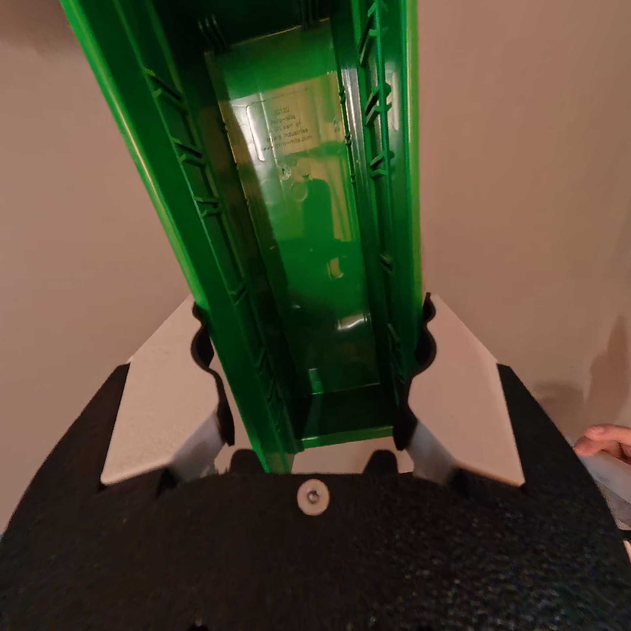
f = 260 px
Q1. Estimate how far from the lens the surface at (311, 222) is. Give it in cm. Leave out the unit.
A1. 18.2

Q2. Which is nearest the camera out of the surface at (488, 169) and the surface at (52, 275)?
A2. surface at (488, 169)

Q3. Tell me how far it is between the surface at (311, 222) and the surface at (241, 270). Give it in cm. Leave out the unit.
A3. 6.1

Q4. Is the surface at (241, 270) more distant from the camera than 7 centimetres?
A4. yes

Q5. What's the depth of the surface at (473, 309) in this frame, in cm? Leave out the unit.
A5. 28.4

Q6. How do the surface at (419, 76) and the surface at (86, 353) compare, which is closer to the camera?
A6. surface at (419, 76)

